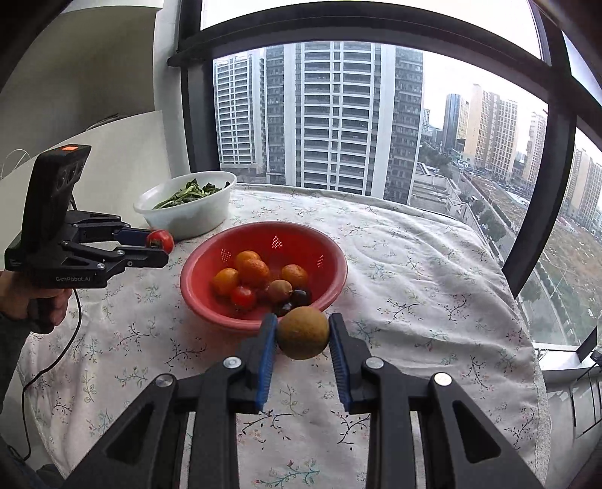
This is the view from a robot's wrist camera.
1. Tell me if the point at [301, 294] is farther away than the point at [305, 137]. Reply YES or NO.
NO
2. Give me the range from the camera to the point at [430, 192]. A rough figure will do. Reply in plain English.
Measured from the camera, the point at [430, 192] is 67 cm away.
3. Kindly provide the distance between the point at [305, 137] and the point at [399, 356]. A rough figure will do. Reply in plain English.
A straight line from the point at [305, 137] to the point at [399, 356] would be 69 cm long.
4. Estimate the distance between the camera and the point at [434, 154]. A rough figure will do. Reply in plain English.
The z-distance from the camera to the point at [434, 154] is 59 cm.
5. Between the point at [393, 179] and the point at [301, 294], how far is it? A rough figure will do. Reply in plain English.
Straight-line distance, the point at [301, 294] to the point at [393, 179]: 60 cm.
